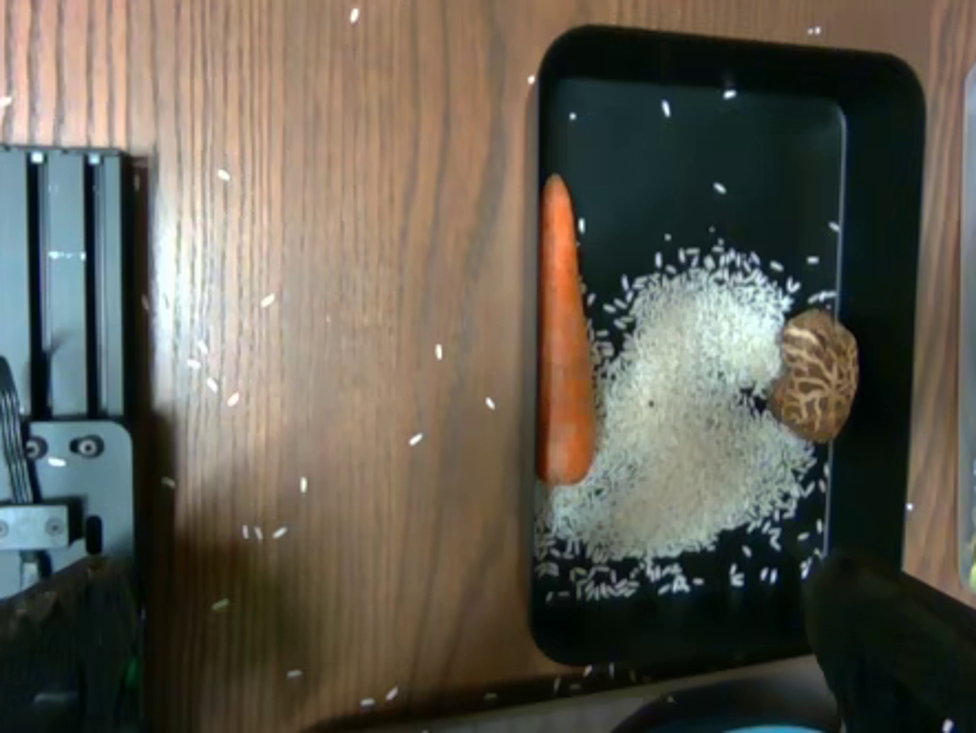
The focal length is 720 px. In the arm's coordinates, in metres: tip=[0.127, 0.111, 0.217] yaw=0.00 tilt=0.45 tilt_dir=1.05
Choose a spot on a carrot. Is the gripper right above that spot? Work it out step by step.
Carrot: pixel (566, 360)
Spot straight below the gripper: (348, 378)
Gap right in the image ≈ 0.091 m
Gap up in the image ≈ 0.010 m
Image right, in the arm's axes = (cos(yaw), sin(yaw)) = (cos(0.00), sin(0.00)) = (1.000, 0.000)
Image up, in the arm's axes = (-sin(yaw), cos(yaw)) = (0.000, 1.000)
Move = gap right · image right + gap up · image up = 0.091 · (1.000, 0.000) + 0.010 · (0.000, 1.000) = (0.091, 0.010) m
New position = tip + move = (0.127, 0.111) + (0.091, 0.010) = (0.218, 0.121) m
Distance to move = √(0.091² + 0.010²) = 0.092 m
Lined up (within 0.02 m)? 0.092 ≥ 0.02, so no
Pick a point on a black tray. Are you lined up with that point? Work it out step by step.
Black tray: pixel (807, 144)
Spot straight below the gripper: (348, 378)
Gap right in the image ≈ 0.224 m
Gap up in the image ≈ 0.114 m
Image right, in the arm's axes = (cos(yaw), sin(yaw)) = (cos(0.00), sin(0.00)) = (1.000, 0.000)
Image up, in the arm's axes = (-sin(yaw), cos(yaw)) = (0.000, 1.000)
Move = gap right · image right + gap up · image up = 0.224 · (1.000, 0.000) + 0.114 · (0.000, 1.000) = (0.224, 0.114) m
New position = tip + move = (0.127, 0.111) + (0.224, 0.114) = (0.351, 0.225) m
Distance to move = √(0.224² + 0.114²) = 0.251 m
Lined up (within 0.02 m)? 0.251 ≥ 0.02, so no
